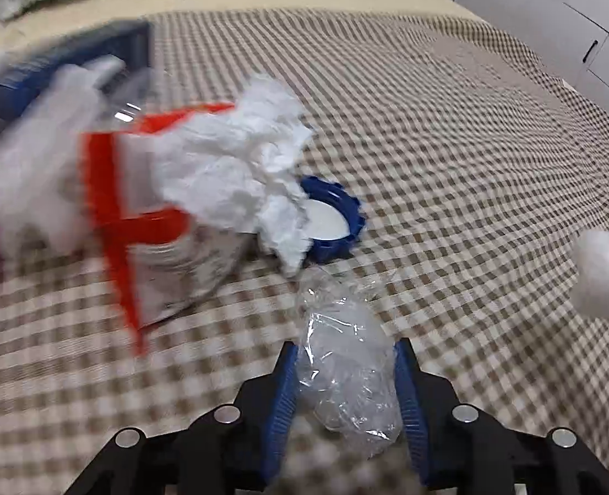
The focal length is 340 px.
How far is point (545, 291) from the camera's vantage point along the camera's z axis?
0.606ft

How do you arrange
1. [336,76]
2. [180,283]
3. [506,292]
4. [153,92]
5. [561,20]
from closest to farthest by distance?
[180,283], [506,292], [153,92], [336,76], [561,20]

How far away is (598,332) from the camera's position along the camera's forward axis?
172 millimetres

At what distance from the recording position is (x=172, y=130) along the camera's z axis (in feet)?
0.369

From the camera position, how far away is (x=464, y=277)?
0.589 ft

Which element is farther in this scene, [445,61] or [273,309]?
[445,61]

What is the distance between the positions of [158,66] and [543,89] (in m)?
0.660

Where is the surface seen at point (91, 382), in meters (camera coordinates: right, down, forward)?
(-0.088, 0.052, 0.109)

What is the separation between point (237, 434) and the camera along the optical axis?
0.237 feet

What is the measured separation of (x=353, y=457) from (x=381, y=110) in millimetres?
266

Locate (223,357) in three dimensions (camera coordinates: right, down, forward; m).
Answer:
(-0.033, 0.043, 0.128)

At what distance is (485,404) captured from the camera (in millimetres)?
132

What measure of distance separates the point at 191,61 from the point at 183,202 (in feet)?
0.830

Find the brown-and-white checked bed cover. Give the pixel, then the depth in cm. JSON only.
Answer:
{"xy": [458, 128], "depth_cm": 29.4}

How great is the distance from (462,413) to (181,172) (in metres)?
0.114

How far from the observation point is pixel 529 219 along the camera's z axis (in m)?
0.228

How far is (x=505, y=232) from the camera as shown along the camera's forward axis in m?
0.212

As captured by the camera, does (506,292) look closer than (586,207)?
Yes
